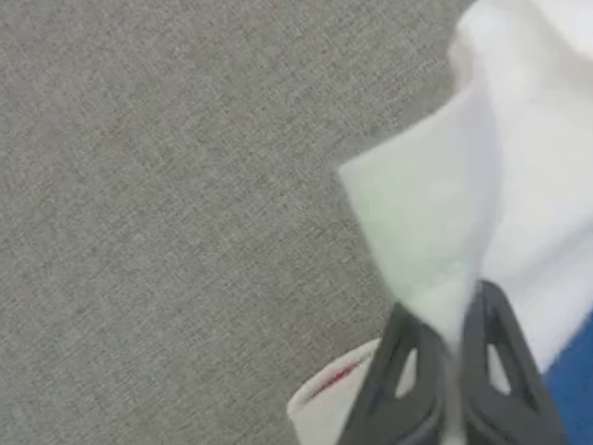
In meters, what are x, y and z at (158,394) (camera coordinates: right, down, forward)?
(-0.041, 0.052, 0.222)

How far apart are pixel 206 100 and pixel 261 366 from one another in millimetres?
84

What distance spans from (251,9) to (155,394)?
0.400ft

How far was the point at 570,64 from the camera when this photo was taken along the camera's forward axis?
0.408 ft

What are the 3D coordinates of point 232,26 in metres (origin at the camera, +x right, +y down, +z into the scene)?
(-0.019, -0.061, 0.232)

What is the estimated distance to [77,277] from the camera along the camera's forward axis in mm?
239

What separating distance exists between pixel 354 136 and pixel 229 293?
5.9cm

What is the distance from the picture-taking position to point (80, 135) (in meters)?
0.247

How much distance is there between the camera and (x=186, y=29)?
238 millimetres

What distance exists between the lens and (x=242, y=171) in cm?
22.2

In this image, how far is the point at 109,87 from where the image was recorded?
0.246 metres

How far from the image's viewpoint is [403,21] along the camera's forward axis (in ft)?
0.687

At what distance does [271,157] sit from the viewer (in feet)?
0.718

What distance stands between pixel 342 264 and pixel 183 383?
0.061m

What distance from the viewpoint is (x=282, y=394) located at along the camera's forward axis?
0.680 ft

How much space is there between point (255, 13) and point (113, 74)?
52 millimetres

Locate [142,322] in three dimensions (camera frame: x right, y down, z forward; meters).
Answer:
(-0.046, 0.031, 0.227)

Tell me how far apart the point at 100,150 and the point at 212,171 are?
0.135 feet
